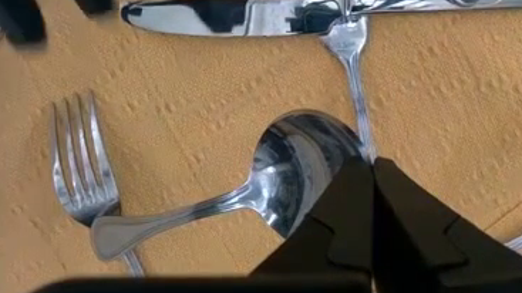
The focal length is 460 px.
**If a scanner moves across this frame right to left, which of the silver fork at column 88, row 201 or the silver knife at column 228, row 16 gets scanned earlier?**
the silver knife

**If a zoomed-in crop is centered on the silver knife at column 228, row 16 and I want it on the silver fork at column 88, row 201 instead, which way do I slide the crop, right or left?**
left

